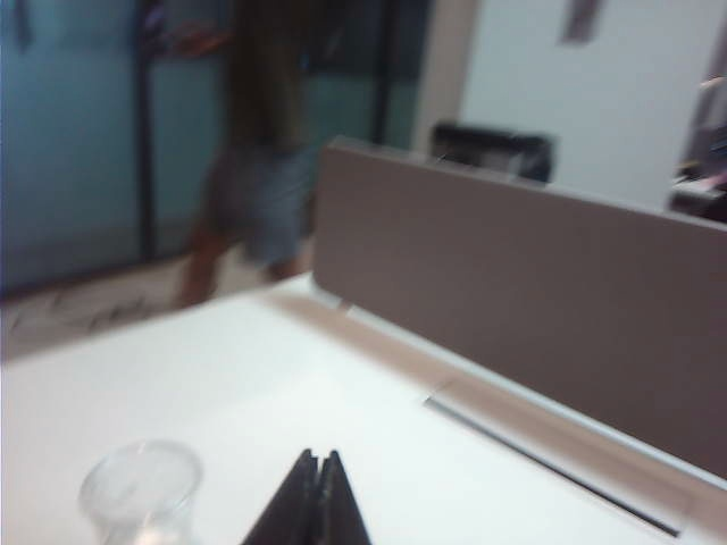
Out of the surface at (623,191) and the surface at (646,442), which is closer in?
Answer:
the surface at (646,442)
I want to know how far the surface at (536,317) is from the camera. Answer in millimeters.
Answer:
approx. 812 mm
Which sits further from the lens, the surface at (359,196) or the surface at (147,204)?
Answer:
the surface at (147,204)
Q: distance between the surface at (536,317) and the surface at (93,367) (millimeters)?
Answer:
approx. 718 mm
